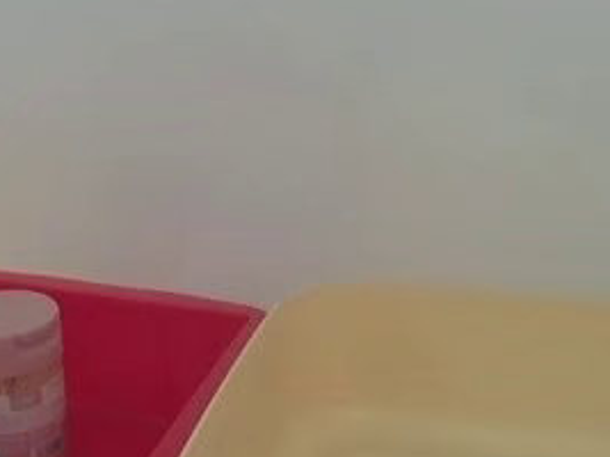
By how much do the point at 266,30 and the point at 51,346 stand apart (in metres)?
0.200

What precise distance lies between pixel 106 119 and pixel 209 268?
104 millimetres

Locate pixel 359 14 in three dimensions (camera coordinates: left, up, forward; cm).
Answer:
(-2.6, 10.5, 46.2)

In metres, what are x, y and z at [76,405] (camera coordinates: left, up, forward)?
(0.119, -0.092, 0.454)

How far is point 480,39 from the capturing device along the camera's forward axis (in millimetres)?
455

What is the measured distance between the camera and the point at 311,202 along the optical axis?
501 mm

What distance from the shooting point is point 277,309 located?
1.350ft

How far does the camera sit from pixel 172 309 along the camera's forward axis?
1.412ft

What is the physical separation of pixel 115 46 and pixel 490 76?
0.198m

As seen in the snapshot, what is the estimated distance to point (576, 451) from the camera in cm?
44.1

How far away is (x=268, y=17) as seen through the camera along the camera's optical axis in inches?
18.57

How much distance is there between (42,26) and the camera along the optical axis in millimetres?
500

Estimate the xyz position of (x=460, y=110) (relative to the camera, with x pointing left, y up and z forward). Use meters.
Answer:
(-0.076, 0.058, 0.468)

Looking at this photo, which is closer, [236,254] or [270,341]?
[270,341]

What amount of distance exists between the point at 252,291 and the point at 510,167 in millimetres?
159

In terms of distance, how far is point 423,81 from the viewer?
0.467 metres

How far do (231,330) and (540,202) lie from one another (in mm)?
172

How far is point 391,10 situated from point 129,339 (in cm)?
20.7

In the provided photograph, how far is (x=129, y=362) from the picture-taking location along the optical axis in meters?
0.443
